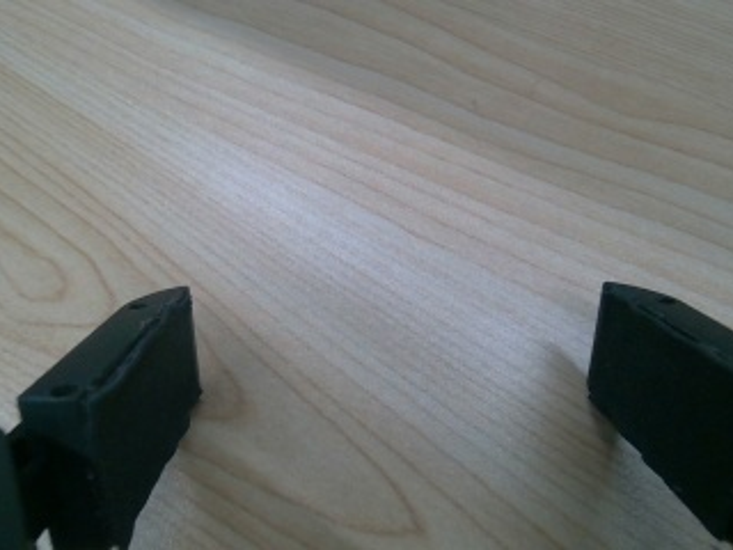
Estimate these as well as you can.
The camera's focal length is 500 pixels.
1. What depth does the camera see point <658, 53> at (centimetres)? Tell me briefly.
From the lens, point <658, 53> is about 15.5 centimetres away.
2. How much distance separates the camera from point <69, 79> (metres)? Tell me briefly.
The z-distance from the camera to point <69, 79> is 0.143 metres.
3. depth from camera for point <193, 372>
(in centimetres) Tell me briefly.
The camera is separated from point <193, 372> by 9.5 centimetres.
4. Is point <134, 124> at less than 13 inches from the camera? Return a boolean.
True
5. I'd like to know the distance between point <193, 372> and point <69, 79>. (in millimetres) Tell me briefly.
The 3D distance between point <193, 372> and point <69, 79> comes to 106 millimetres.
